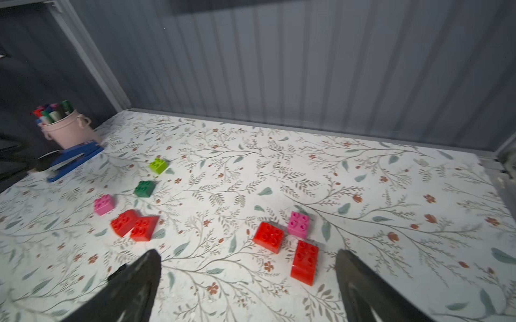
Which way does the red lego brick at [267, 238] slide in the picture if it's pulled toward the lime green brick at [158, 165], left or right?
Left.

Which sideways direction, left or right, would not bring the gripper nearer to the lime green brick at [158, 165] as the camera sees it?
Right.

If you scatter-plot the objects' pixel coordinates on matplotlib's default y-up axes without inverting them, which of the lime green brick at [158, 165] or the red lego brick at [267, 238] is plotted higher?
The red lego brick.

If a robot cleared objects in order of distance from the camera, nearest first, would the lime green brick at [158, 165] be cleared before the red lego brick at [267, 238]?
No.

